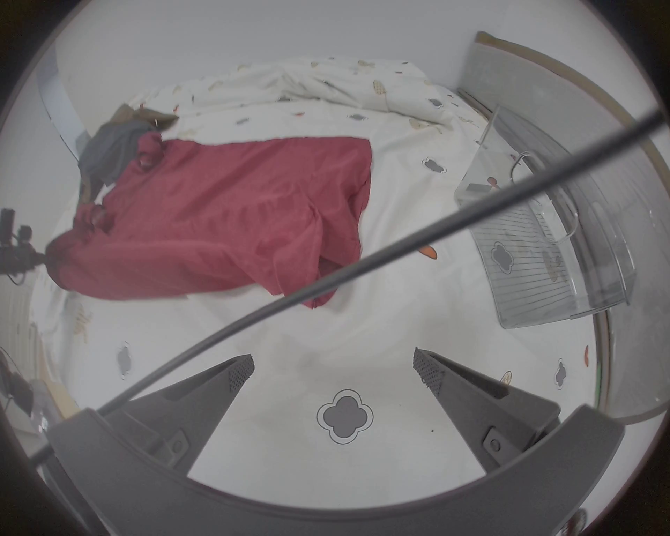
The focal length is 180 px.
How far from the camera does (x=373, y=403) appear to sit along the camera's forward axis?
134 mm

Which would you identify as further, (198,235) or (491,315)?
(198,235)

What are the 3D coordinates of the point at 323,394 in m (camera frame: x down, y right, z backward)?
(0.108, -0.010, -0.136)

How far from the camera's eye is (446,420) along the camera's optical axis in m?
0.123

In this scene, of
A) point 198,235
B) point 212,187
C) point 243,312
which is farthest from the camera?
point 212,187

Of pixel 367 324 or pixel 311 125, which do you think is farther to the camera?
pixel 311 125

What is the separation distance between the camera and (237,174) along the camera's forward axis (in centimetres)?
23.9

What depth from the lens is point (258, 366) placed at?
143 millimetres

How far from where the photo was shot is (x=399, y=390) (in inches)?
5.43

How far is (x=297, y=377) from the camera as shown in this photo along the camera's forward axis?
141 millimetres

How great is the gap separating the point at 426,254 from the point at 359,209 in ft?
0.309

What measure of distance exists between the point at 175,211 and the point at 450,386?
1.144 ft

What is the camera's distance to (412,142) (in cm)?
29.3

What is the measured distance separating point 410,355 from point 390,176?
23.8 cm

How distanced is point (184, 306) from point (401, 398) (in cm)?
23.8

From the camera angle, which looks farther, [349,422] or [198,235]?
[198,235]

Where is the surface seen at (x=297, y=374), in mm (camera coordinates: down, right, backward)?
(92, -32, -142)

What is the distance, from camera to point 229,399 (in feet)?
0.212

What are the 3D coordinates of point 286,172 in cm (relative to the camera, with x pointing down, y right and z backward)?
(-14.1, -7.1, -24.1)

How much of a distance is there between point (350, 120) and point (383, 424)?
19.88 inches

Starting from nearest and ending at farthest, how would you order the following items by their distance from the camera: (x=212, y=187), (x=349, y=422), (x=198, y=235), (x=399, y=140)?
(x=349, y=422), (x=198, y=235), (x=212, y=187), (x=399, y=140)

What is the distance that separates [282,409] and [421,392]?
0.125m

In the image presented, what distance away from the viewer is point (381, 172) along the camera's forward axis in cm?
24.8
